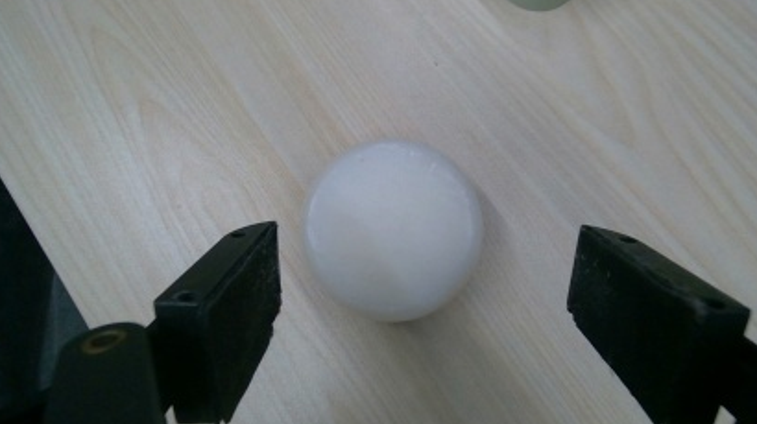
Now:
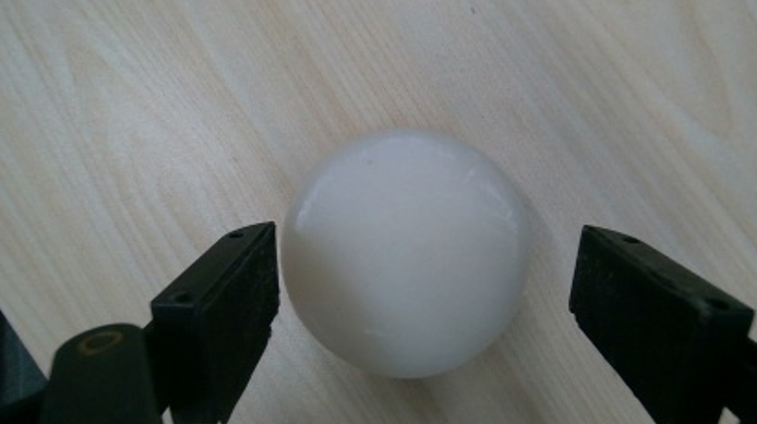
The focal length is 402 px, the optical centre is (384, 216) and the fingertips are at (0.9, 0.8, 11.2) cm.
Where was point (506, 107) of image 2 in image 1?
[465, 130]
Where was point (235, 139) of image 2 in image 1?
[261, 160]
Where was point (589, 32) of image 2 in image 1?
[522, 75]
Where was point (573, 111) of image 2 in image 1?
[515, 131]
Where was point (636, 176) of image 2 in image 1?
[567, 176]
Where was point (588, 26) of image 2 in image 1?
[520, 71]
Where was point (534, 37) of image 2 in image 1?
[482, 81]
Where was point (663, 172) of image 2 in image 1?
[588, 173]
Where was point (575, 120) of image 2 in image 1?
[517, 138]
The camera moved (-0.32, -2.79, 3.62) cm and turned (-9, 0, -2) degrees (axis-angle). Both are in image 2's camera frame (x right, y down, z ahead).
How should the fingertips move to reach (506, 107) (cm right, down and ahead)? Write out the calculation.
In image 1: (465, 130)
Lens distortion: small
Corrected for the turn = (465, 130) rotated by (9, 0, 2) degrees = (473, 64)
Shift in y = 64 - 107 = -43 px
Pixels from centre = 64 - 216 = -152 px
Depth = (focal length × move down - pixels from centre × move ahead) / shift = (402 × (-2.79) - (-152) × 3.62) / (-43) = (-1121.58 - (-550.24)) / (-43) = -571.34 / (-43) = 13.3 cm
Right of the camera = (x - centre x) × depth / focal length = (506 - 384) × 13.3 / 402 = 4.0 cm
Down from the camera = (y - centre y) × depth / focal length = (107 - 216) × 13.3 / 402 = -3.6 cm
Offset = (right, down, depth) - fingertips = (4.0, -3.6, 13.3) - (0.9, 0.8, 11.2) = (3.1, -4.4, 2.1) cm
Between the fingers? no
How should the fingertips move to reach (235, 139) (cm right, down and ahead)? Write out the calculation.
In image 1: (261, 160)
Lens distortion: small
Corrected for the turn = (261, 160) rotated by (9, 0, 2) degrees = (260, 89)
Shift in y = 89 - 139 = -50 px
Pixels from centre = 89 - 216 = -127 px
Depth = (focal length × move down - pixels from centre × move ahead) / shift = (402 × (-2.79) - (-127) × 3.62) / (-50) = (-1121.58 - (-459.74)) / (-50) = -661.84 / (-50) = 13.2 cm
Right of the camera = (x - centre x) × depth / focal length = (235 - 384) × 13.2 / 402 = -4.9 cm
Down from the camera = (y - centre y) × depth / focal length = (139 - 216) × 13.2 / 402 = -2.5 cm
Offset = (right, down, depth) - fingertips = (-4.9, -2.5, 13.2) - (0.9, 0.8, 11.2) = (-5.8, -3.3, 2.0) cm
Between the fingers? no
